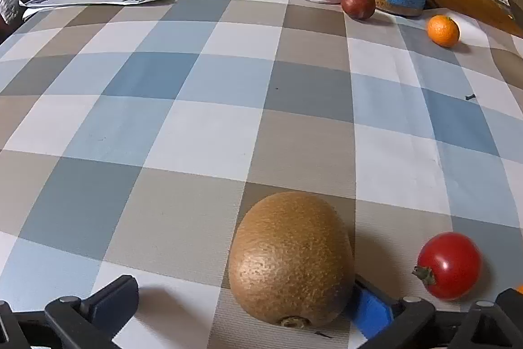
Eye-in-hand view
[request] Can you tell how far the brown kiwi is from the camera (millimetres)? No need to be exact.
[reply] 118 mm.
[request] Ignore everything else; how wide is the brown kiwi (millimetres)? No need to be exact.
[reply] 48 mm.
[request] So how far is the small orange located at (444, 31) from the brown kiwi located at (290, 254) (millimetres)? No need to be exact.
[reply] 318 mm.
